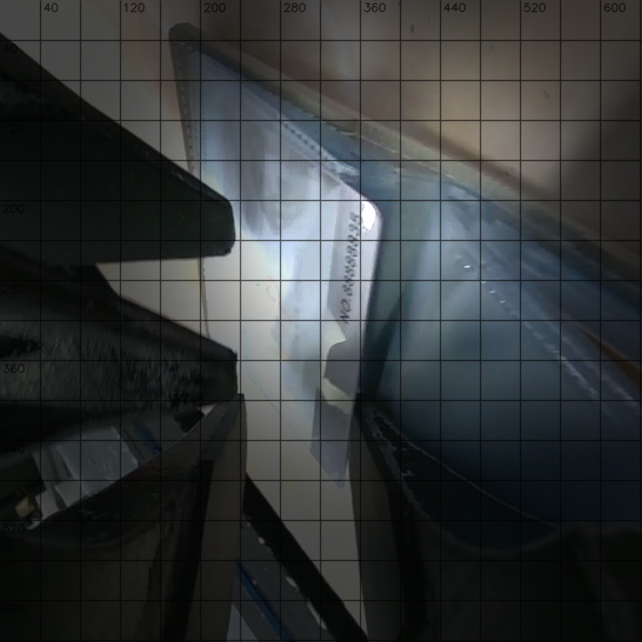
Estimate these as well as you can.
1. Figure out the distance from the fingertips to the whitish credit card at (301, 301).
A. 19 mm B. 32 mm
B.
